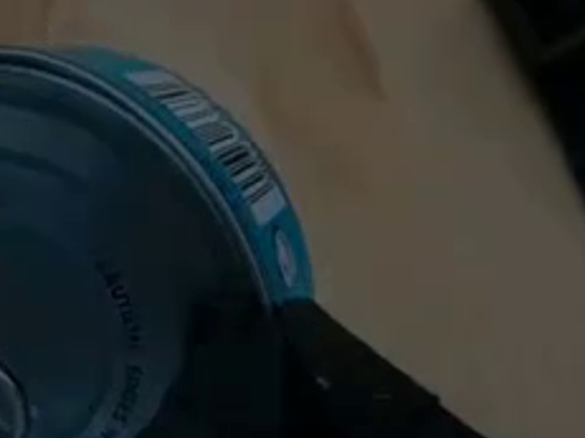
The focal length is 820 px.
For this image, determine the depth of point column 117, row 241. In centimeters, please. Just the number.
11.1

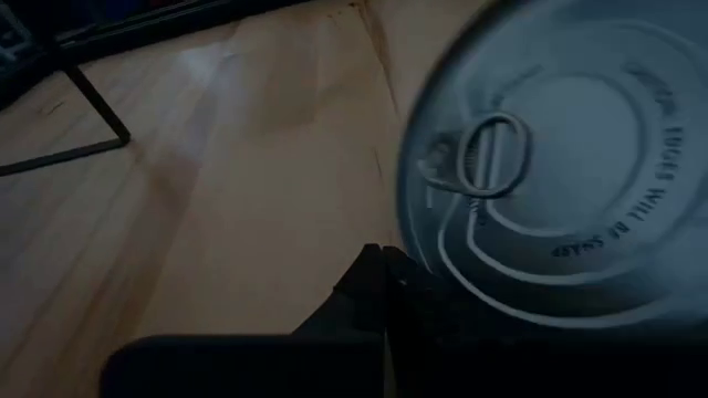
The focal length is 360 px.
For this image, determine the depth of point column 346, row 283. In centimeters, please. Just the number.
7.9

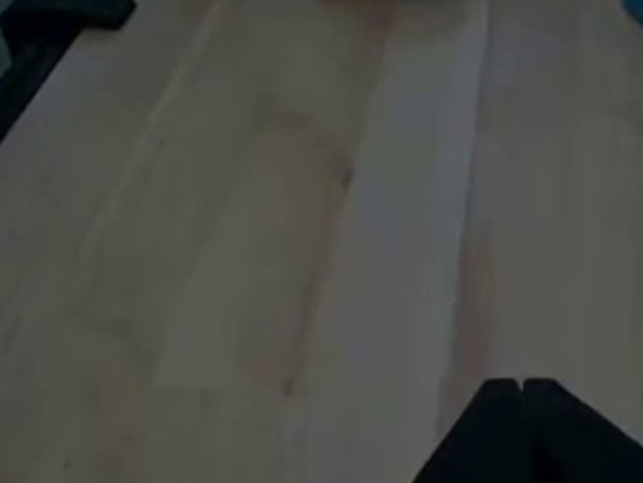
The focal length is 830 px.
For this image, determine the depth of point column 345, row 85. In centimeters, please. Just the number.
37.8

